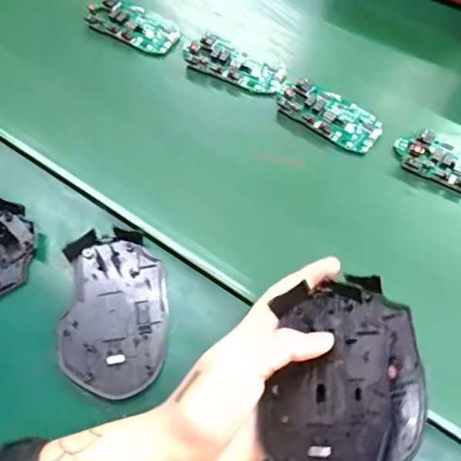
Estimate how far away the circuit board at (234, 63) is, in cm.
44.6
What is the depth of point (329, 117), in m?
0.42
